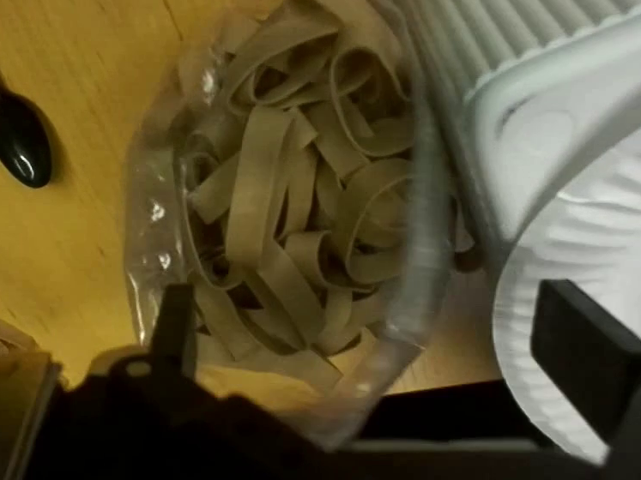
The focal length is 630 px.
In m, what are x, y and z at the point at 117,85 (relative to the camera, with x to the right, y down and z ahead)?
(-0.113, -0.087, 0.341)

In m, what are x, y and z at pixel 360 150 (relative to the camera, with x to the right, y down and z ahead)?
(0.013, -0.030, 0.214)

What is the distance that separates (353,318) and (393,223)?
5.1 centimetres

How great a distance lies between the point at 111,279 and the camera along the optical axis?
1.415 ft

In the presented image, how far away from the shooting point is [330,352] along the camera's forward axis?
0.27m

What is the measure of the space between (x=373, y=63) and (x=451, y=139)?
3.5 centimetres

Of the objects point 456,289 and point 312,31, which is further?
point 456,289

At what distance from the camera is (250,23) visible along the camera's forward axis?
0.692ft

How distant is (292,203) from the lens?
23.4 centimetres

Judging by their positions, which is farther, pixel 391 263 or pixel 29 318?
pixel 29 318

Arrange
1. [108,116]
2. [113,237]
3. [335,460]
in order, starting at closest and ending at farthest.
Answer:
1. [335,460]
2. [108,116]
3. [113,237]

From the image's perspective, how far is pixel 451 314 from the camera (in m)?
0.44

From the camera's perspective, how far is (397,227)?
0.739 ft

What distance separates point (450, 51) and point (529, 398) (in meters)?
0.13

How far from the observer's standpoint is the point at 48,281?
43.3 centimetres

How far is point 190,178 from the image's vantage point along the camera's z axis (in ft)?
0.74

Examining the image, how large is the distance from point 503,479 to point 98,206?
1.142 feet

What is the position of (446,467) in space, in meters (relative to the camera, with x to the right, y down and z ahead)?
(0.018, 0.034, 0.096)

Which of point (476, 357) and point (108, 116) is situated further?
point (476, 357)

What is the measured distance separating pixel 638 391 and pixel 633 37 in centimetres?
9.2

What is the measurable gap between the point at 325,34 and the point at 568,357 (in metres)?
0.12

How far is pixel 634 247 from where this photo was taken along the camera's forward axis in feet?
0.64

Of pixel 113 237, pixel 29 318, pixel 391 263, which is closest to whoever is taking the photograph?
pixel 391 263
